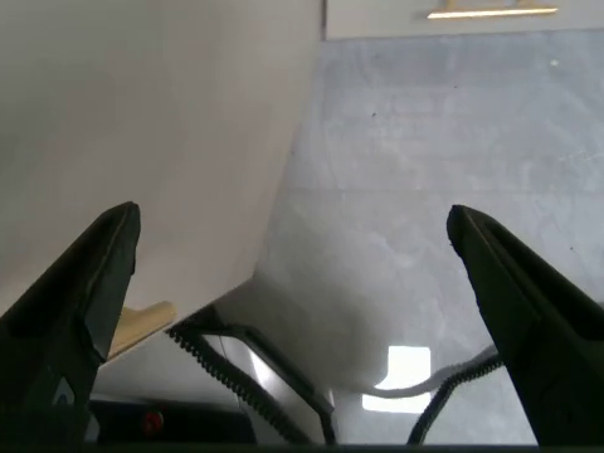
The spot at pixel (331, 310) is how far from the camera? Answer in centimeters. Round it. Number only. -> 74
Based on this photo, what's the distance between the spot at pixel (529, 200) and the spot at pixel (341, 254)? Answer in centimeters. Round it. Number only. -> 33
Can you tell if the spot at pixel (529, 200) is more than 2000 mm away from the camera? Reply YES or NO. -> NO
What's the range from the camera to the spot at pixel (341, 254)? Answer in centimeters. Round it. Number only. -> 74
